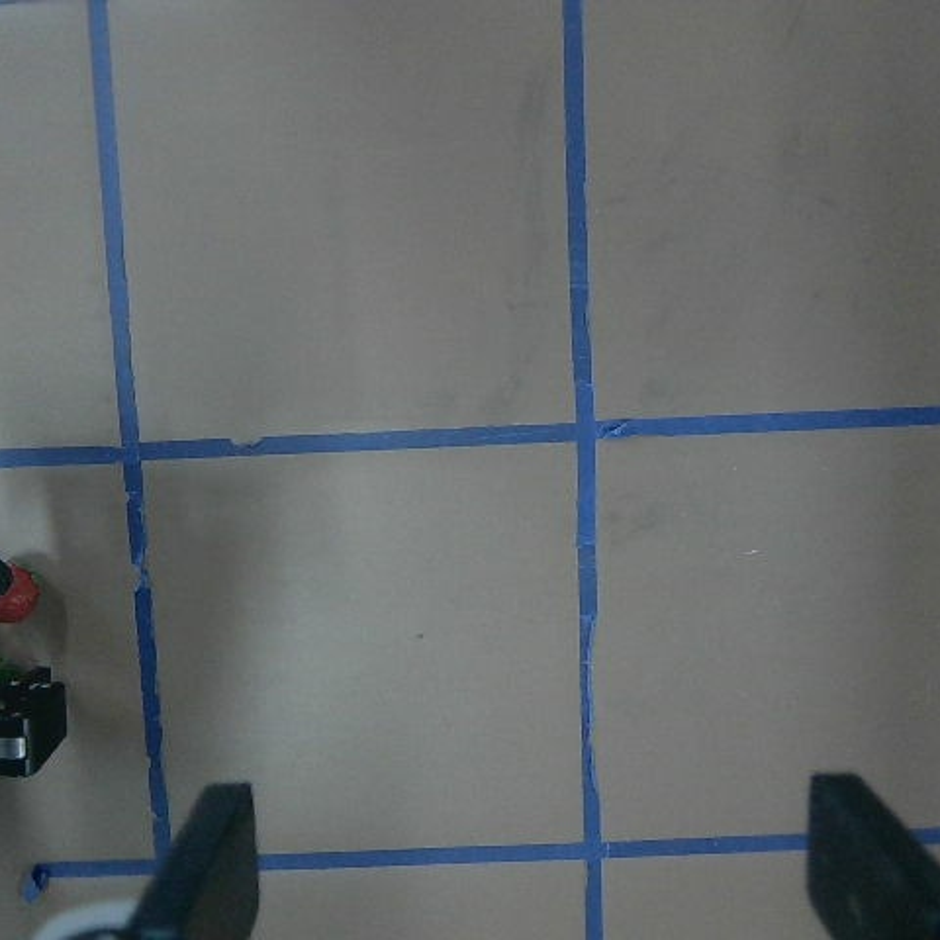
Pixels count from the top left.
* **the strawberry at (8, 608) lateral offset:** Left by 0.246 m.
